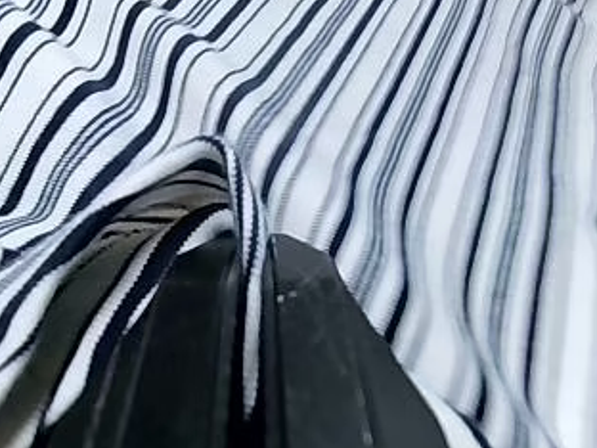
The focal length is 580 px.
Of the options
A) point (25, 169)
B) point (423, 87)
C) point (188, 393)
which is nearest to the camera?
point (188, 393)

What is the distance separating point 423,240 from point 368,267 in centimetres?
2.0

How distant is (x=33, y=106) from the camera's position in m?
0.128

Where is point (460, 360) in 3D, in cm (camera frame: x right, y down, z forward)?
(3.5, 2.9, 12.7)

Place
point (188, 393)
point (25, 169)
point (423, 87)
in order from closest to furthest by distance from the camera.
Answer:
point (188, 393) → point (25, 169) → point (423, 87)

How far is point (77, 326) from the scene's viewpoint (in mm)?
86

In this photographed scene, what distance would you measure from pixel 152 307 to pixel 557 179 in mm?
143

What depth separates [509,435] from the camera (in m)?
0.119

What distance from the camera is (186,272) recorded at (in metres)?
0.076

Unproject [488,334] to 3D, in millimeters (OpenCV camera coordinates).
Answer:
(43, 25, 134)

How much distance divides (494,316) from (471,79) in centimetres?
8.8

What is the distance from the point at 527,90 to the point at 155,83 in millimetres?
124

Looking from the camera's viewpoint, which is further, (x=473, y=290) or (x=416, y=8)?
(x=416, y=8)

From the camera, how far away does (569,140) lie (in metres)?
0.188

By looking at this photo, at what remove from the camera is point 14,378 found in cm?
7.6

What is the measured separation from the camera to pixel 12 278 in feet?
0.284

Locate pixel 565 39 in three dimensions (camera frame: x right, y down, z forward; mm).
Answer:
(100, -70, 224)

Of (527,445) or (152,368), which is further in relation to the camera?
(527,445)

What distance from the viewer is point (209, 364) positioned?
0.062m

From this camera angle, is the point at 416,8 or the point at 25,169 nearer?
the point at 25,169

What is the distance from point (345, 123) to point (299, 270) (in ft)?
0.300

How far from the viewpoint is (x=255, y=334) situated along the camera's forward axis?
7.1cm

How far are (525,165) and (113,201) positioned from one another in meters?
0.123
